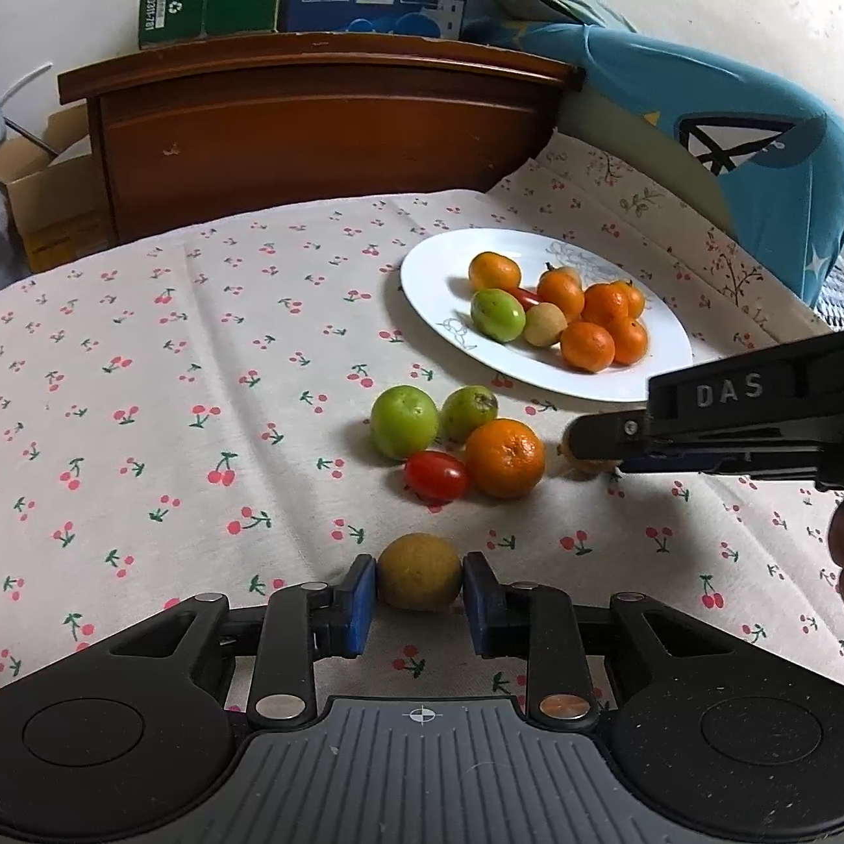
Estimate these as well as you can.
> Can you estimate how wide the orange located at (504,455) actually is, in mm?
34 millimetres
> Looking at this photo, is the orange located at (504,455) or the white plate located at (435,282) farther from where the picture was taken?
The white plate
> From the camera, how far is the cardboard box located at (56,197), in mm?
371 millimetres
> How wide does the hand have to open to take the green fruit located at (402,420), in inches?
1.1 inches
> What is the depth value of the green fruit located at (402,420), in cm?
19.6 centimetres
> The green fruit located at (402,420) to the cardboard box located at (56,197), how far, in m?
0.515 metres
